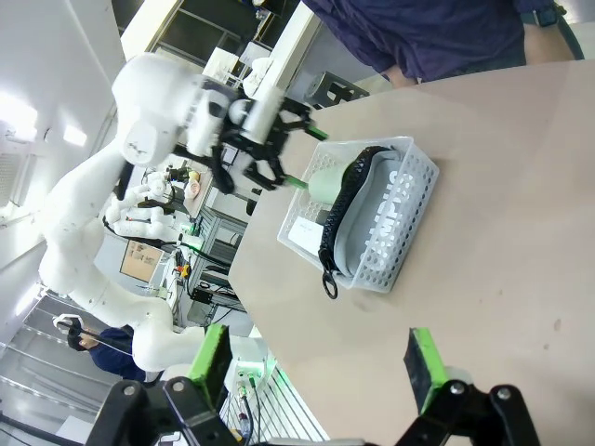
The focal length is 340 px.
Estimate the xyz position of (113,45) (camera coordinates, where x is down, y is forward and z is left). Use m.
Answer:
(-2.190, 3.122, 2.171)

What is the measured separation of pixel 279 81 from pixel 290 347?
4.866ft

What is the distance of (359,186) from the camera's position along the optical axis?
1.485ft

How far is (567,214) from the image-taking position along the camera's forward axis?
25.9cm

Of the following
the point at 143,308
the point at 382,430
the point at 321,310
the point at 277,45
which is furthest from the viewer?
the point at 277,45

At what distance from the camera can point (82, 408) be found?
316.7 cm

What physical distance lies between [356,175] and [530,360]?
0.318 meters

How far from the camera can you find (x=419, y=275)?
1.368 feet

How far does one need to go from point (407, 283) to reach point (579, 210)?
0.794 ft

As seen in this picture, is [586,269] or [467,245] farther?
[467,245]

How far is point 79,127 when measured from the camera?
132.18 inches

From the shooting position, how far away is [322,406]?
479mm

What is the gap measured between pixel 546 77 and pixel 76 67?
3.618 metres

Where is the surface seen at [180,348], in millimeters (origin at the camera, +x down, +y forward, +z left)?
(311, 813, 308)

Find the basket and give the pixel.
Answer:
(395, 238)

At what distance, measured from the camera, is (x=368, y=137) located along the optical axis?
0.647 metres

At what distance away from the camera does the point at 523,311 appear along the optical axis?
0.898ft

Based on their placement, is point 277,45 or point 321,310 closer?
point 321,310
